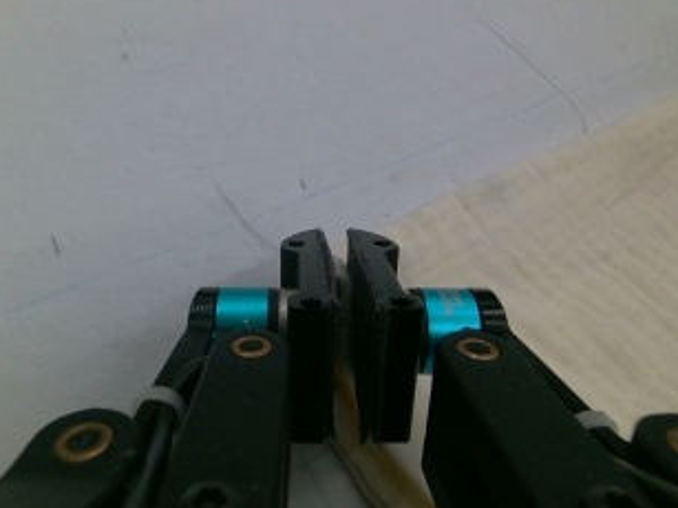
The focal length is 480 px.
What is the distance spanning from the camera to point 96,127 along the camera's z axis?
0.13 m

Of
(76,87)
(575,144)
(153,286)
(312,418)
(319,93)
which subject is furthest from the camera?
(575,144)

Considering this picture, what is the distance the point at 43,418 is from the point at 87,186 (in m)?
0.06

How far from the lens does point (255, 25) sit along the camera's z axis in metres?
0.17

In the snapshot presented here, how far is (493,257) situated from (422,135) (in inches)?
1.87

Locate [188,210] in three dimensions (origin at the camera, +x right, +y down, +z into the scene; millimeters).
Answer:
(-39, -11, 121)

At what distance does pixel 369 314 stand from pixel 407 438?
2.2 centimetres

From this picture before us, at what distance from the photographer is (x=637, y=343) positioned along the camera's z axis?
0.454 ft

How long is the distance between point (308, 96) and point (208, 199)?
56mm

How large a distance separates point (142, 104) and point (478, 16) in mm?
154

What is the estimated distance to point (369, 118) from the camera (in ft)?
0.52

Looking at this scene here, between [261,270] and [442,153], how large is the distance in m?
0.08

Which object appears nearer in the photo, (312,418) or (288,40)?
(312,418)

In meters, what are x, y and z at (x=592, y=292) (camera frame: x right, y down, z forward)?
(0.072, 0.011, 0.144)

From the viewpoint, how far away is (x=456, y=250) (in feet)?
0.46

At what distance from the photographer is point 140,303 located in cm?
10.5

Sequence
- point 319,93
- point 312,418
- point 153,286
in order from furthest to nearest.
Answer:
point 319,93 > point 153,286 > point 312,418

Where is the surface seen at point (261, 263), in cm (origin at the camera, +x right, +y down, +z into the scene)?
(-2.0, 0.2, 11.9)

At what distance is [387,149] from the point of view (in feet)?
0.50

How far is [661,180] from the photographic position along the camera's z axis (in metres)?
0.18

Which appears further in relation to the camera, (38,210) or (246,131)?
(246,131)

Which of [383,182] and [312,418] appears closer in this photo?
[312,418]

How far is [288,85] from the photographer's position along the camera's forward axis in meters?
0.16
